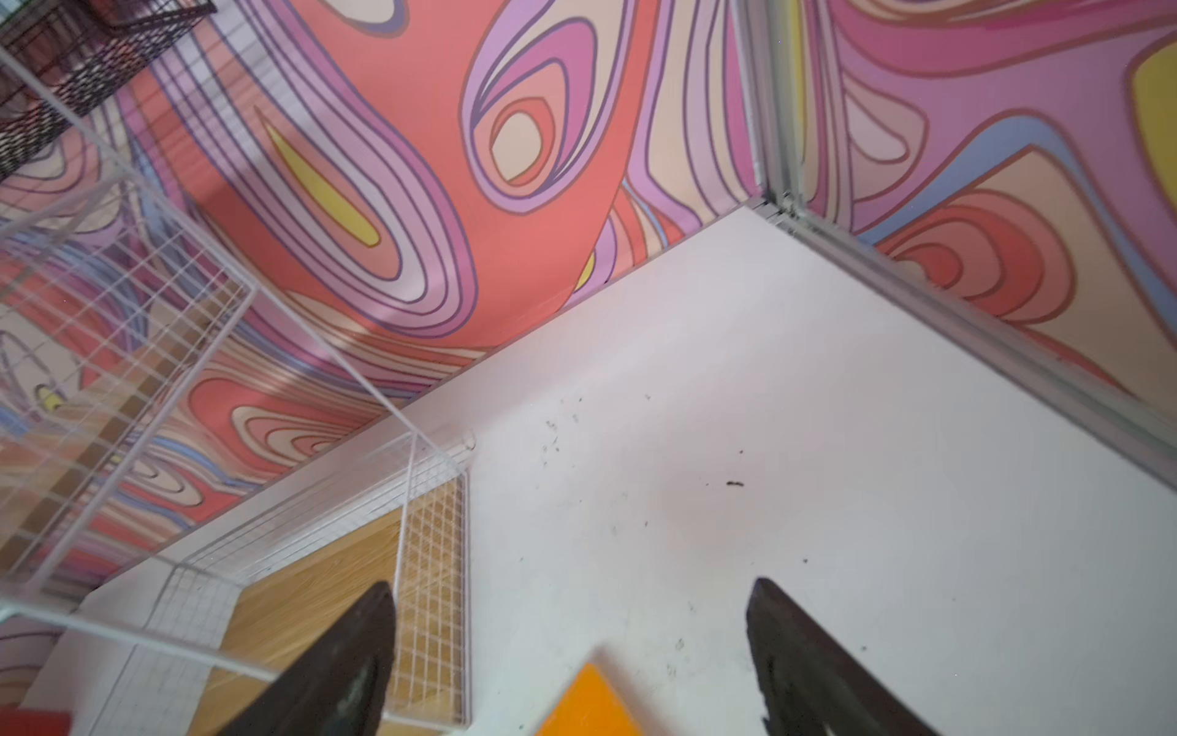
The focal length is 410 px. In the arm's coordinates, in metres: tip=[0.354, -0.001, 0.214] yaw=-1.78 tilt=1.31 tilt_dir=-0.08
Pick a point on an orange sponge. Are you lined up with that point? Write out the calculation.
Orange sponge: at (590, 711)
Spot straight below the gripper: (729, 732)
Offset right in the picture ≈ -0.072 m
Offset up in the picture ≈ 0.011 m
Picture right, in the arm's axes = (cos(yaw), sin(yaw)) = (cos(-1.78), sin(-1.78)) = (-0.208, -0.978)
Picture up, in the arm's axes = (-sin(yaw), cos(yaw)) = (0.978, -0.208)
Move = offset right · picture right + offset up · picture up = -0.072 · (-0.208, -0.978) + 0.011 · (0.978, -0.208) = (0.026, 0.068) m
Target = tip + move = (0.354, -0.001) + (0.026, 0.068) = (0.380, 0.067) m
Distance to move = √(0.026² + 0.068²) = 0.073 m
Lined up (within 0.02 m)? 0.073 ≥ 0.02, so no
